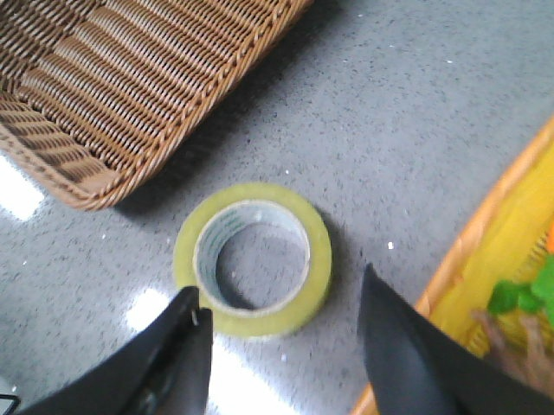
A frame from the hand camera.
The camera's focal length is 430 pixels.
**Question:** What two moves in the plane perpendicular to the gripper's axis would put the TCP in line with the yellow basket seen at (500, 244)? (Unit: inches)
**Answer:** Right by 5.6 inches, then down by 2.1 inches

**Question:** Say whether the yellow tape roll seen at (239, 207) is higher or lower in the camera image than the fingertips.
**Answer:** Higher

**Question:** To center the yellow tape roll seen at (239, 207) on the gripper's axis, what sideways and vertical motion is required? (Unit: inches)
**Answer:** Left by 1.2 inches, then down by 1.7 inches

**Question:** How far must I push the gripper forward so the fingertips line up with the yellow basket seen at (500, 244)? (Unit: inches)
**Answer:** ~5.9 inches

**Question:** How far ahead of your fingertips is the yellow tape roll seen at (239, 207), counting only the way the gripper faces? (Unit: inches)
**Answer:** ~7.3 inches

